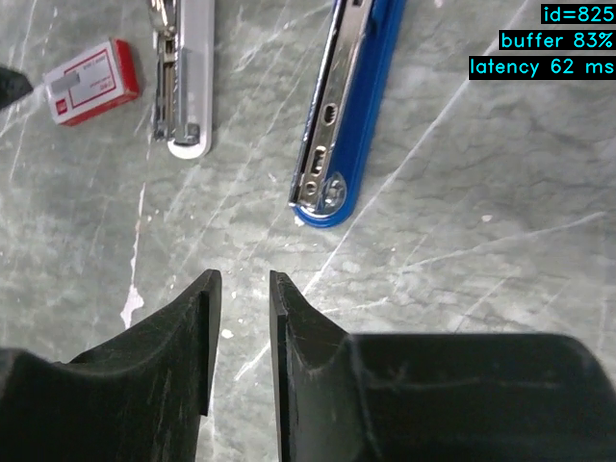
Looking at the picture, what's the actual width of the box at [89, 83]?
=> Somewhere near 4.1 cm.
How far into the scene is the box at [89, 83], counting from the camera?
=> It's 28.0 cm away.
